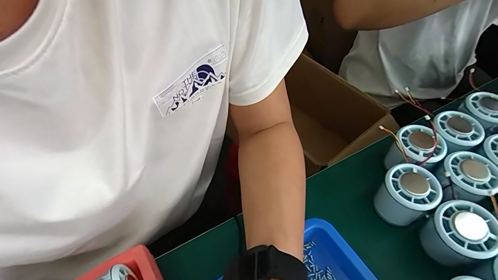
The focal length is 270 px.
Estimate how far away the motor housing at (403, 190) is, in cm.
32.2
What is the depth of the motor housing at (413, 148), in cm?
35.8
